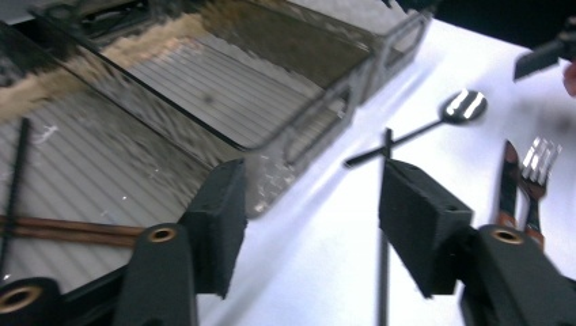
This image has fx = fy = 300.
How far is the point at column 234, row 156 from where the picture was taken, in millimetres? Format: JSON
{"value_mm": 169}
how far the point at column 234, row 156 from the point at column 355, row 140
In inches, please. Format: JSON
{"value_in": 5.7}
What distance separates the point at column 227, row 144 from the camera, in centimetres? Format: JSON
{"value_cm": 16.4}
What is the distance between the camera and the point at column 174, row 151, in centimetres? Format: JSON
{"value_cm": 16.2}
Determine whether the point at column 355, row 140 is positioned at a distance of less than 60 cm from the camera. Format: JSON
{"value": true}
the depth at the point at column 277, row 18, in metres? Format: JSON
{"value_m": 0.293}
